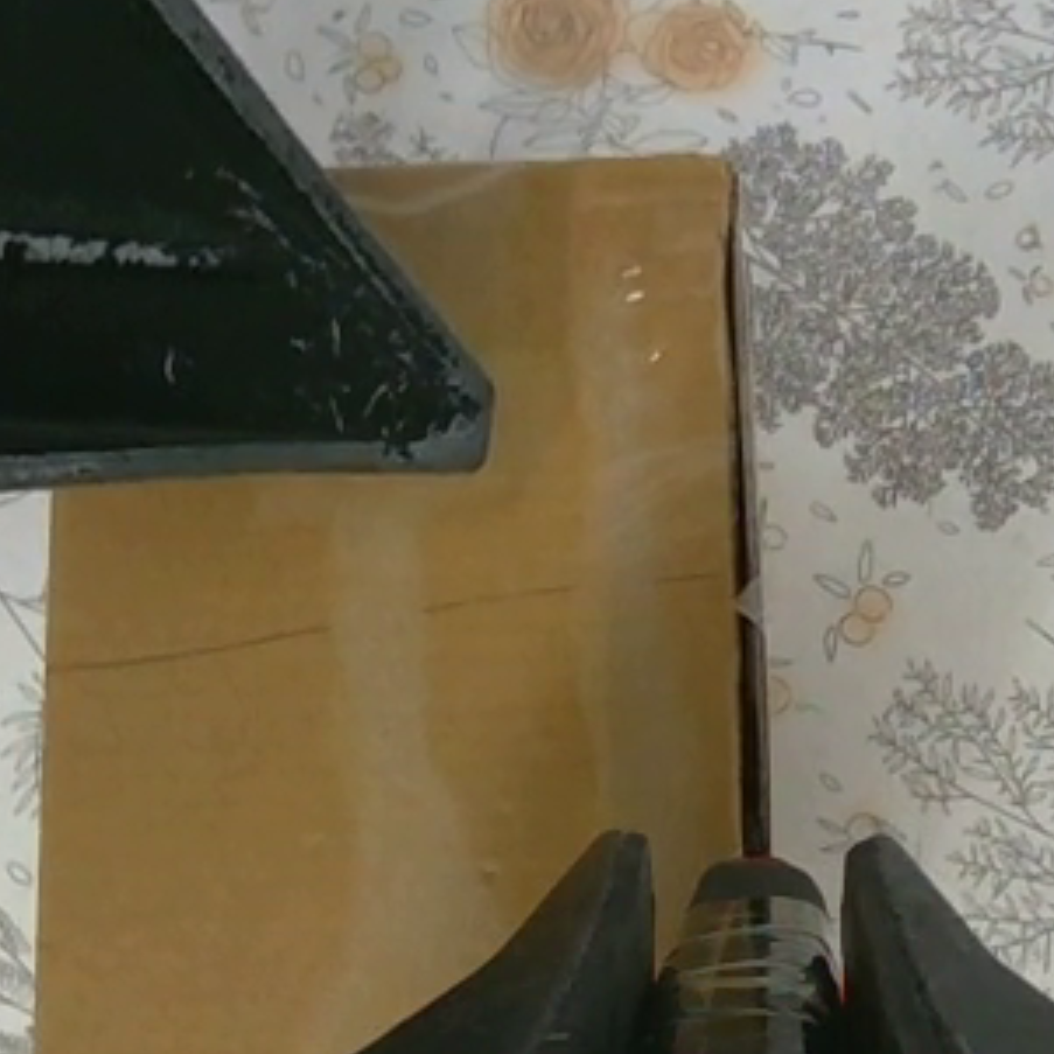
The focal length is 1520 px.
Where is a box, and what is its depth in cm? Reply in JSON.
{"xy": [407, 681], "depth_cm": 23.5}
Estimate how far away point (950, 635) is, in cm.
39.6
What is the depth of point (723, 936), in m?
0.136
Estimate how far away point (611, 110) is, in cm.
42.0
